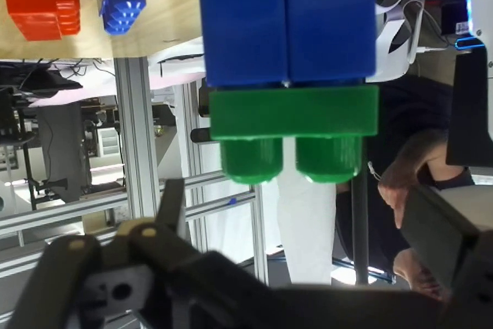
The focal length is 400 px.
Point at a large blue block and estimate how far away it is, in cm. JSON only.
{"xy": [243, 5], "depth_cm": 15.2}
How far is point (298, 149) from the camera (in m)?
0.169
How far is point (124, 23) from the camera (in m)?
0.378
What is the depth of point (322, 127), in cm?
15.3
